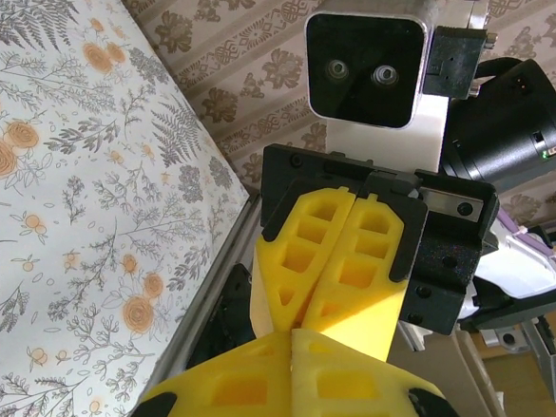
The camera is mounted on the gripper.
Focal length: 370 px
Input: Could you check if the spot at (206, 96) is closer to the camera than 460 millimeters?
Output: no
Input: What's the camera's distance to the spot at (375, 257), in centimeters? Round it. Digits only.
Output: 12
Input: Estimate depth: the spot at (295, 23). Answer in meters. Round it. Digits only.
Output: 0.59
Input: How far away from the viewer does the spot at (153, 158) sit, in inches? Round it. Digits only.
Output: 20
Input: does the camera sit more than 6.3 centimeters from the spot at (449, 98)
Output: yes
